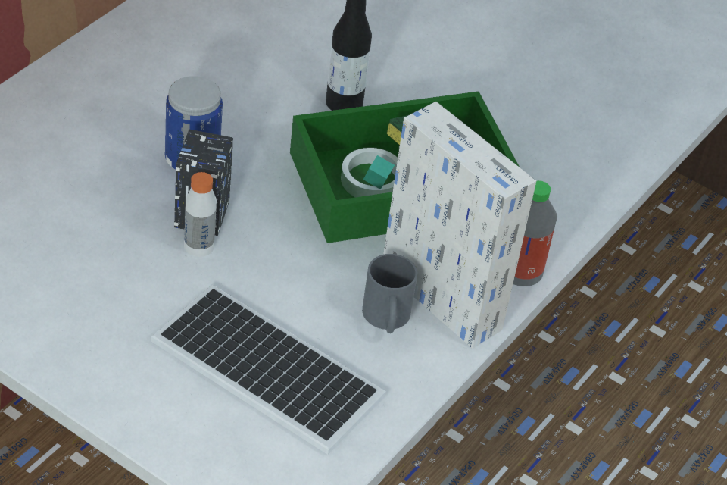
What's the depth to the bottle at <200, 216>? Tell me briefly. Depth: 2.44 meters.
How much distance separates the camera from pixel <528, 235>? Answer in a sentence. Pixel <528, 235> sits about 2.45 meters away.
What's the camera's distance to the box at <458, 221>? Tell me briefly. Roughly 2.32 meters from the viewpoint.
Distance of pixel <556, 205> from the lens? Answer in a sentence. It's about 2.65 meters away.
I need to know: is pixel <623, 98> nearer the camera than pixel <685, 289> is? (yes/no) yes
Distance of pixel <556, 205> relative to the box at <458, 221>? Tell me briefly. Around 0.37 meters.
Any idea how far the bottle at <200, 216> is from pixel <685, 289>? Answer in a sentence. They're about 1.48 meters apart.
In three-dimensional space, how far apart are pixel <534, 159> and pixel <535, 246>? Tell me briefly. Around 0.29 meters, point to point.
